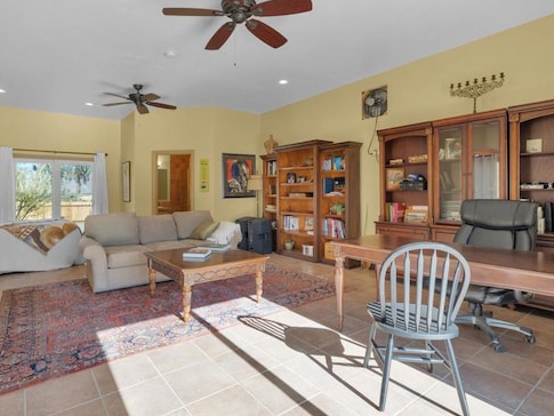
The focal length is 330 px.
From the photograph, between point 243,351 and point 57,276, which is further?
point 57,276

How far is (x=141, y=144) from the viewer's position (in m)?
6.12

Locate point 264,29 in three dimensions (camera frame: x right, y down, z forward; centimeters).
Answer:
(-12, -154, 281)

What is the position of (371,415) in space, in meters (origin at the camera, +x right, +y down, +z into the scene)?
(0.47, 1.06, 1.74)

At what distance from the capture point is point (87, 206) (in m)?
6.86

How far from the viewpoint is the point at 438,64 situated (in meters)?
4.29

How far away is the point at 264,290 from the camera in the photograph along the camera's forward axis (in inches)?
148

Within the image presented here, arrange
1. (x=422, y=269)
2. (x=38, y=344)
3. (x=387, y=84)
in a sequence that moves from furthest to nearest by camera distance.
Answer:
(x=387, y=84) > (x=38, y=344) > (x=422, y=269)

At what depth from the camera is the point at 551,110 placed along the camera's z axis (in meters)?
3.21

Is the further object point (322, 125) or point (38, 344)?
point (322, 125)

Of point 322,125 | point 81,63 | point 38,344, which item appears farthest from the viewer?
point 322,125

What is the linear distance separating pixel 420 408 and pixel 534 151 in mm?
2884

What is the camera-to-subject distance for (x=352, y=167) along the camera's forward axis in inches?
200

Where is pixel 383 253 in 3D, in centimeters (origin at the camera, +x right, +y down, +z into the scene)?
(74, 32, 242)

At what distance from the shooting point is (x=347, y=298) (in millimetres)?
3562

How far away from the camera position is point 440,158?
4.03 metres

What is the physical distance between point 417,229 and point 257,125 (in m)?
4.14

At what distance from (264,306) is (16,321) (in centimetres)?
223

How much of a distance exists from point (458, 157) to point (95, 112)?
253 inches

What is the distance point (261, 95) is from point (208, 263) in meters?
3.71

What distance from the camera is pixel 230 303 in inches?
130

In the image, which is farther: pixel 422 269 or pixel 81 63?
pixel 81 63

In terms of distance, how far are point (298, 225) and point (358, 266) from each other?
1.34 metres
